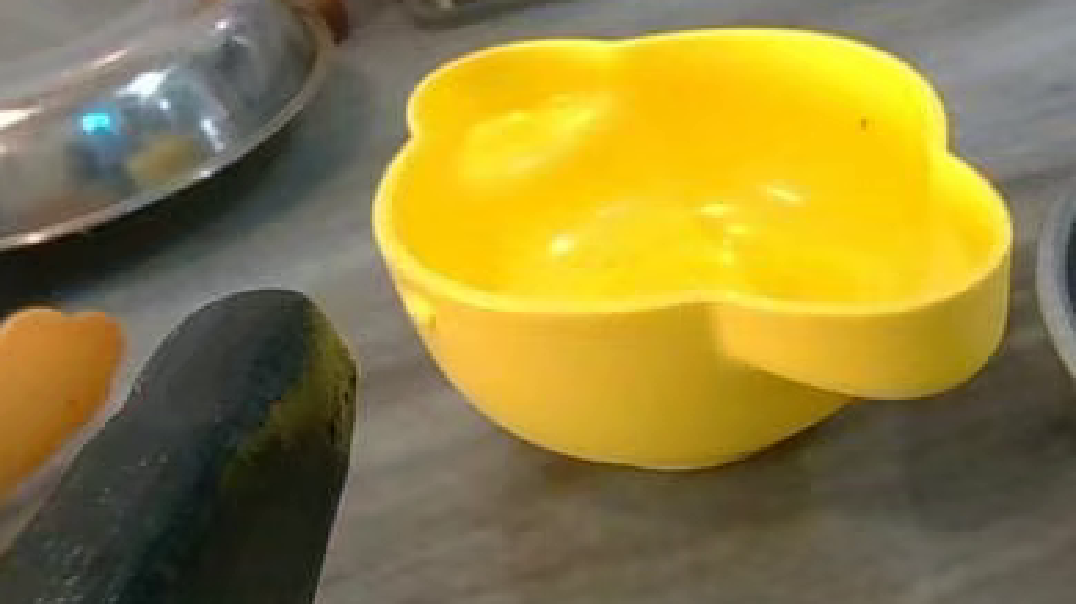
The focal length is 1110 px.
gripper aperture needed for the yellow bowl at (691, 244)? In inches, please.
=> 4.0
Distance of the yellow bowl at (691, 244) from the lens? In inches, please.
=> 10.0
